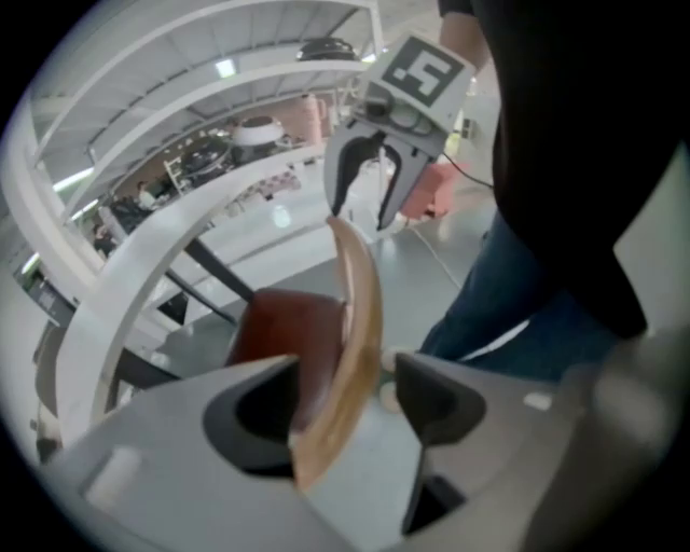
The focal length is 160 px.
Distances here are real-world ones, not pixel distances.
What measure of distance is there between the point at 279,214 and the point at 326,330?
98.3 cm

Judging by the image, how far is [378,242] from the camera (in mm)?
1211

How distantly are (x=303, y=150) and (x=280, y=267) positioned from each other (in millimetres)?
1010

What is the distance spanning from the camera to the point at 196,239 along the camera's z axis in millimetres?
314

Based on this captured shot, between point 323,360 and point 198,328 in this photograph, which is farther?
point 198,328

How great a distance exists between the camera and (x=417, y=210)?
1329mm

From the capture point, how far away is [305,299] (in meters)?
0.482

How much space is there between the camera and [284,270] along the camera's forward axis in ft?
4.596

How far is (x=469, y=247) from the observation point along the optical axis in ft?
3.581

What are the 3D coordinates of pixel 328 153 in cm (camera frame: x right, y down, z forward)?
(-1.9, -13.4, 15.1)

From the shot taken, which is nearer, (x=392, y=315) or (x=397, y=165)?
(x=397, y=165)

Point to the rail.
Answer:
[355, 314]

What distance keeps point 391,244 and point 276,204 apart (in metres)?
0.967

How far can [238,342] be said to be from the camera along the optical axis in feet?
1.371

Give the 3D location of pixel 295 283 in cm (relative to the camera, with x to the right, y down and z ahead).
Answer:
(-33.7, 4.5, 106.0)

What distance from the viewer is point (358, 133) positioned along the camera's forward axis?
0.444 ft

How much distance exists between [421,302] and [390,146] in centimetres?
88.9
